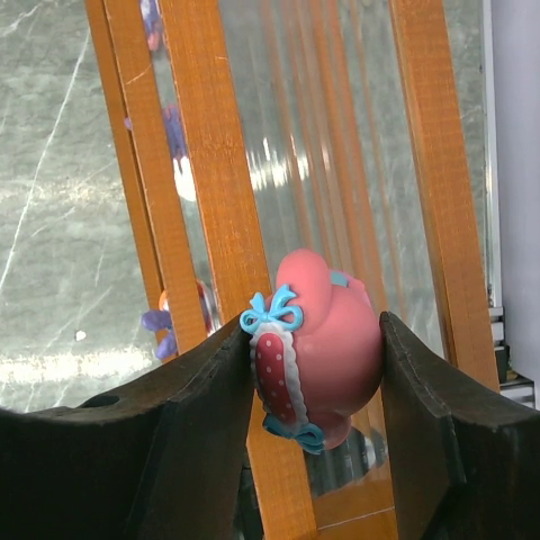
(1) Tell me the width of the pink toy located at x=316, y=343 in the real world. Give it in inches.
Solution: Probably around 1.8 inches.
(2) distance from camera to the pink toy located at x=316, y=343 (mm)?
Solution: Around 125 millimetres.
